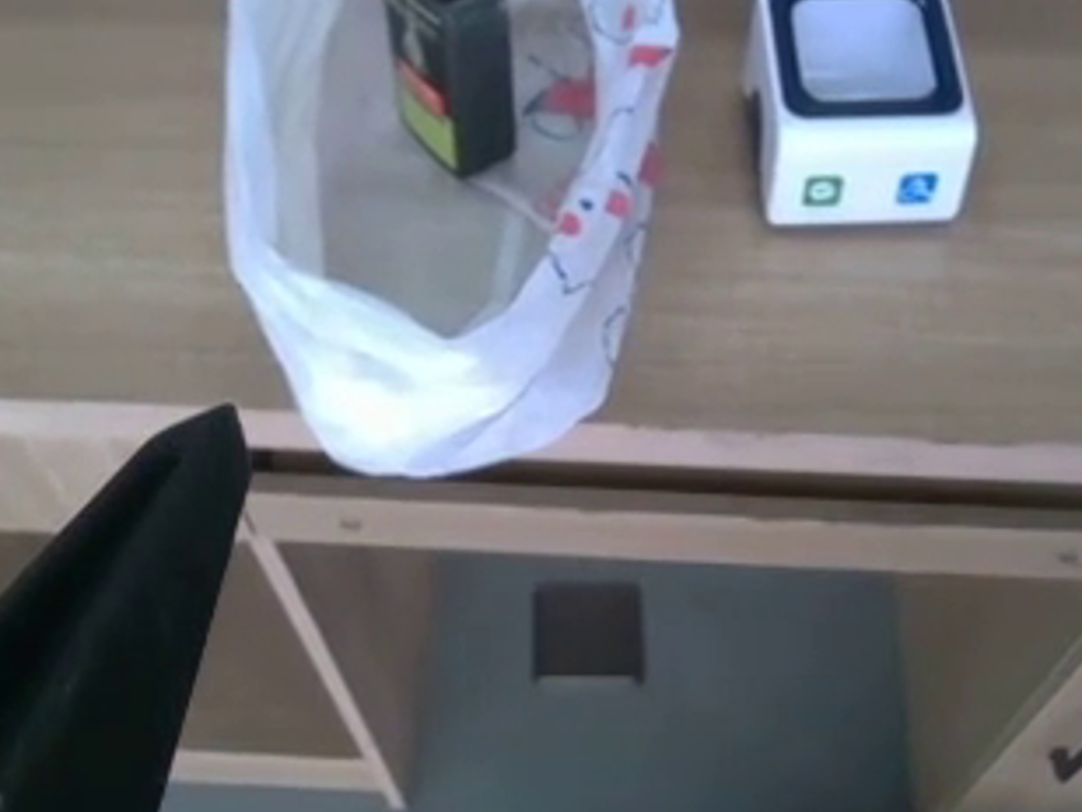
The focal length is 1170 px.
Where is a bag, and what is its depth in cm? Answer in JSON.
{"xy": [432, 285], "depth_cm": 53.4}
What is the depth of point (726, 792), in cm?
112.7
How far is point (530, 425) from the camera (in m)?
0.471
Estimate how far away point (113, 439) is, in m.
0.551
